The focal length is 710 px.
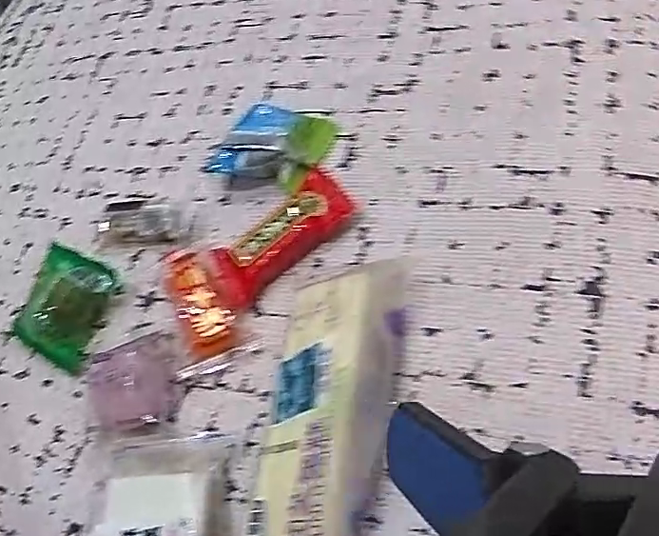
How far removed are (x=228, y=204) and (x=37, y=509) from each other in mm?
183

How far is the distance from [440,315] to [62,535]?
0.192 meters

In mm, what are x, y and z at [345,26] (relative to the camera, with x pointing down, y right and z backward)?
(-143, 13, -407)

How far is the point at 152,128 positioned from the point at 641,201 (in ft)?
0.931

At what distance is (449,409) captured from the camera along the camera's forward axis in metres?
0.260

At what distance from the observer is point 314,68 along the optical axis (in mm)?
395

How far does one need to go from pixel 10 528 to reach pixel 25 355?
100 mm

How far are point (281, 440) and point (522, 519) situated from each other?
18.5cm

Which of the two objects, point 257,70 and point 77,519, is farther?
point 257,70

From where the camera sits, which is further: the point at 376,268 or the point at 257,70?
the point at 257,70

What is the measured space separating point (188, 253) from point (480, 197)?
137 millimetres

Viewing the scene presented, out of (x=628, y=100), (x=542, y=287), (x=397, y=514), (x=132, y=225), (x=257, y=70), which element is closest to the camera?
(x=397, y=514)

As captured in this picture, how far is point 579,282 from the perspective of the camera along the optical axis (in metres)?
0.269

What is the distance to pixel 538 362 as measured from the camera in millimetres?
258

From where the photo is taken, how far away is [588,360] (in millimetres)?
252

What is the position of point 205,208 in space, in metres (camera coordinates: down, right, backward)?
(-0.031, -0.065, -0.372)

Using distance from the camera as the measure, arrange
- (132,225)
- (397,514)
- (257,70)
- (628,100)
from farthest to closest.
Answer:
(257,70) > (132,225) > (628,100) > (397,514)

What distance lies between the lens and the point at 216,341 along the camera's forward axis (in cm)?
30.6

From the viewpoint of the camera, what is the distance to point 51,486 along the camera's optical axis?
307 millimetres

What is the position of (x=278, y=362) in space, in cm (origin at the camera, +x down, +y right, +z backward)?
(4.0, -2.1, -30.2)

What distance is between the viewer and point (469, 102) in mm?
339

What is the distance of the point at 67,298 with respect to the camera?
1.104ft
